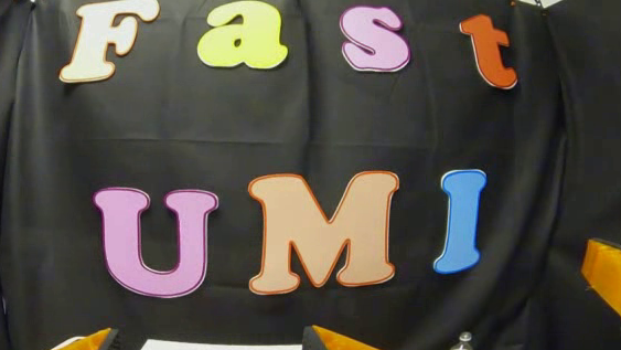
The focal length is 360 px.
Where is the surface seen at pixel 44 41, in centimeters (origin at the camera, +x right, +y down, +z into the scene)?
(-75.2, -46.5, 75.1)

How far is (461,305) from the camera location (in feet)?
2.782

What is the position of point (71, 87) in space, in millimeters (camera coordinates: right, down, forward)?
(-626, -274, 759)

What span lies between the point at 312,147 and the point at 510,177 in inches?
23.04

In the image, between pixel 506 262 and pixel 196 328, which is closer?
pixel 196 328

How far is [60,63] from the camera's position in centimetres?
75.8

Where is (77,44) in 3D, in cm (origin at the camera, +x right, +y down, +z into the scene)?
(-63.1, -43.1, 77.4)

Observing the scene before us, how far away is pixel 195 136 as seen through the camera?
797 mm

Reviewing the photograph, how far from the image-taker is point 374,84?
0.864 meters

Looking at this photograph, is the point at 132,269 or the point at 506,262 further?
the point at 506,262

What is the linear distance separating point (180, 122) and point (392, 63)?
569mm

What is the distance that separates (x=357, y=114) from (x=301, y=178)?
0.226m

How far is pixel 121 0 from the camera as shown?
2.665 ft

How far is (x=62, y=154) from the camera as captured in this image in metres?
0.740

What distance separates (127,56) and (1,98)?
399 mm

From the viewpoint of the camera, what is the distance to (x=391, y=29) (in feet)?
2.914

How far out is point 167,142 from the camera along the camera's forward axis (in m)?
0.787

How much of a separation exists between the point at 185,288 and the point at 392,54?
844 millimetres

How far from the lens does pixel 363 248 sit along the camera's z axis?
0.819m

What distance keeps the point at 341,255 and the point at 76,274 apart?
2.180 feet
